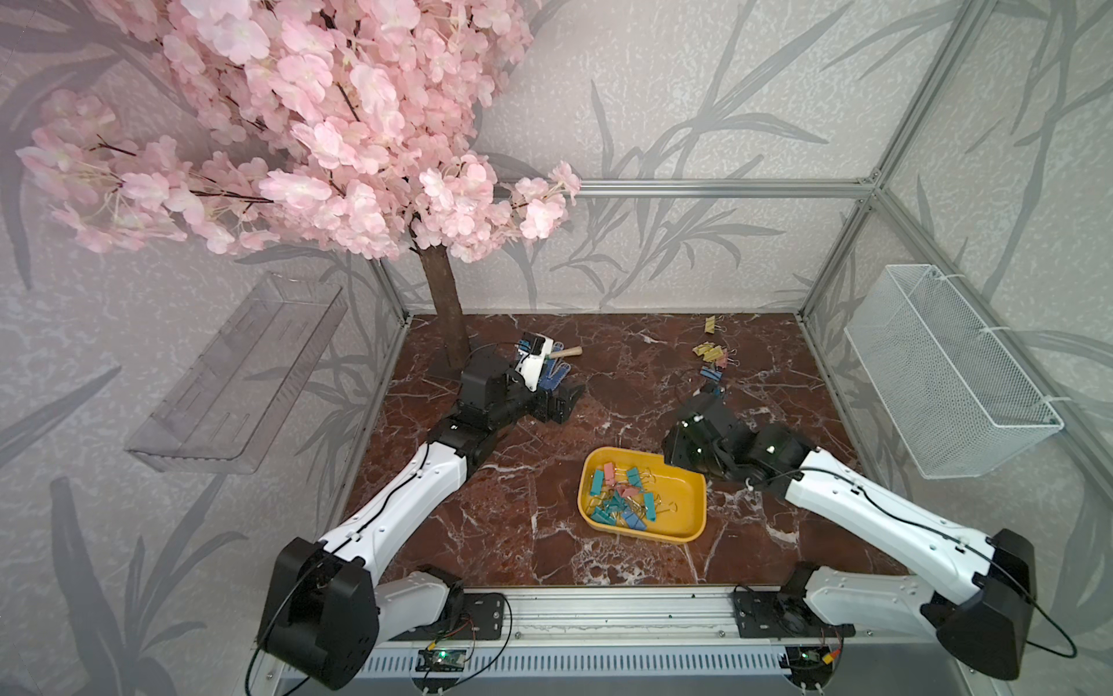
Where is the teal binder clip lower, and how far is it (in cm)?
(599, 479), 89.1 cm
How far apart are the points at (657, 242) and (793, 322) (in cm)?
46.7
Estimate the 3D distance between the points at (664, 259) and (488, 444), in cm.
74.8
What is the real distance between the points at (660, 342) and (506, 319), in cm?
44.1
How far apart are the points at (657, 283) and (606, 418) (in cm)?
43.0
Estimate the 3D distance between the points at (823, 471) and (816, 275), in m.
0.851
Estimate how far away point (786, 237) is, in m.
1.095
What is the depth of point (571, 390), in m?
0.709
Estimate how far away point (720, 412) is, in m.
0.575
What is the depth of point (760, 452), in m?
0.539
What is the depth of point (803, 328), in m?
1.227
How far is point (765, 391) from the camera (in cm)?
106.5
